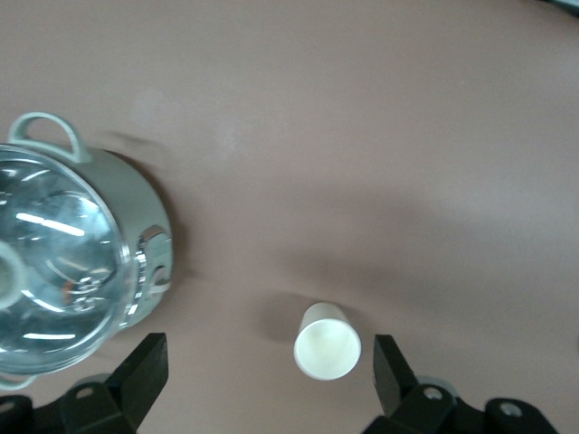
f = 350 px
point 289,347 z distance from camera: 20.0 inches
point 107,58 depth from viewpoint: 17.8 inches
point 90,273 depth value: 16.6 inches
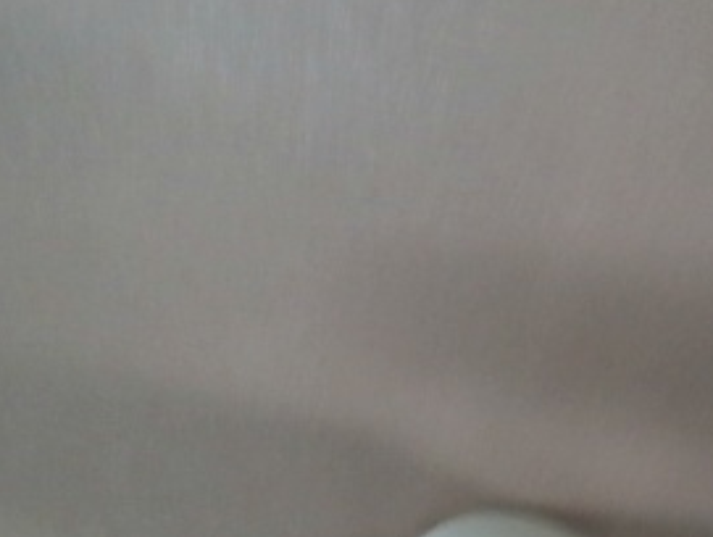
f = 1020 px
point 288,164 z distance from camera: 9.4 inches
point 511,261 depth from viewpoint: 9.1 inches
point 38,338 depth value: 10.0 inches
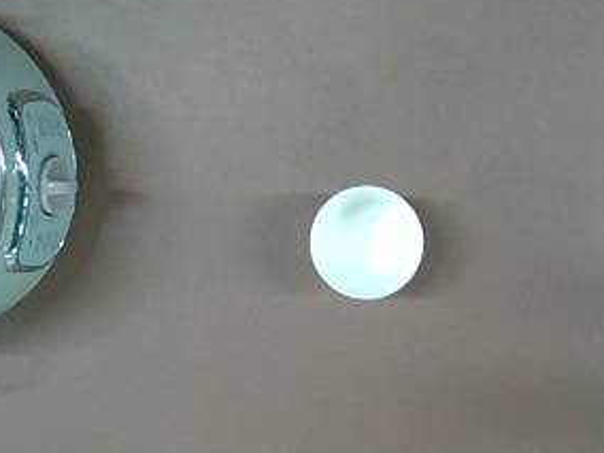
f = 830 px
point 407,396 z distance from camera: 25.6 inches
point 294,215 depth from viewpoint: 25.5 inches
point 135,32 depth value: 25.5 inches
